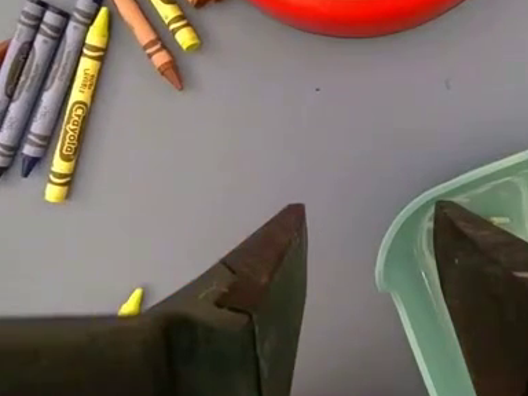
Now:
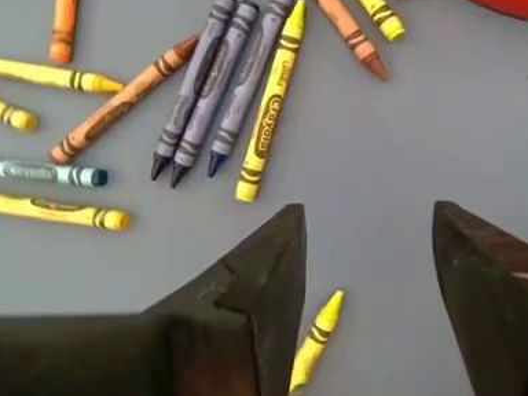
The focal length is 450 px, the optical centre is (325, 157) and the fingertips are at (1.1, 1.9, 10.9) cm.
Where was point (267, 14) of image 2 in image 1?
[70, 22]
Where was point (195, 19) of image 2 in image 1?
[11, 23]
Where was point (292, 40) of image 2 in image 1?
[93, 48]
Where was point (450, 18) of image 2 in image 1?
[248, 29]
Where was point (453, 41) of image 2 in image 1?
[246, 53]
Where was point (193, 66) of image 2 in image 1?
[3, 70]
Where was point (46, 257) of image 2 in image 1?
out of view
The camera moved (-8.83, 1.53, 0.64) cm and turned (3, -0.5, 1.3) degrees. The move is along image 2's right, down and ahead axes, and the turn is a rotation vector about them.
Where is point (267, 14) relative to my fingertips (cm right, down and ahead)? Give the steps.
In image 1: (70, 22)
Lens distortion: small
With the camera's turn undone = (70, 22) rotated by (-3, 0.5, -1.3) degrees = (76, 54)
Parallax in x = 76 - 267 = -191 px
Pixels from centre = 76 - 325 = -249 px
Depth = (focal length * move right - pixels from centre * move ahead) / parallax = (450 * (-8.83) - (-249) * 0.64) / (-191) = (-3973.5 - (-159.36)) / (-191) = -3814.14 / (-191) = 20.0 cm
Right of the camera = (x - centre x) * depth / focal length = (267 - 325) * 20.0 / 450 = -2.6 cm
Down from the camera = (y - centre y) * depth / focal length = (14 - 157) * 20.0 / 450 = -6.4 cm
From the fingertips = (right, down, depth) - fingertips = (-2.6, -6.4, 20.0) - (1.1, 1.9, 10.9) = (-3.7, -8.3, 9.1) cm
Between the fingers? no
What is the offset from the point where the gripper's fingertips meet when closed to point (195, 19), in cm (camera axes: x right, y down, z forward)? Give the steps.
In image 1: (11, 23)
Lens distortion: small
With the camera's turn undone = (11, 23) rotated by (-3, 0.5, -1.3) degrees = (18, 56)
Parallax in x = 18 - 195 = -177 px
Pixels from centre = 18 - 325 = -307 px
Depth = (focal length * move right - pixels from centre * move ahead) / parallax = (450 * (-8.83) - (-307) * 0.64) / (-177) = (-3973.5 - (-196.48)) / (-177) = -3777.02 / (-177) = 21.3 cm
Right of the camera = (x - centre x) * depth / focal length = (195 - 325) * 21.3 / 450 = -6.2 cm
Down from the camera = (y - centre y) * depth / focal length = (19 - 157) * 21.3 / 450 = -6.5 cm
From the fingertips = (right, down, depth) - fingertips = (-6.2, -6.5, 21.3) - (1.1, 1.9, 10.9) = (-7.3, -8.4, 10.4) cm
Between the fingers? no
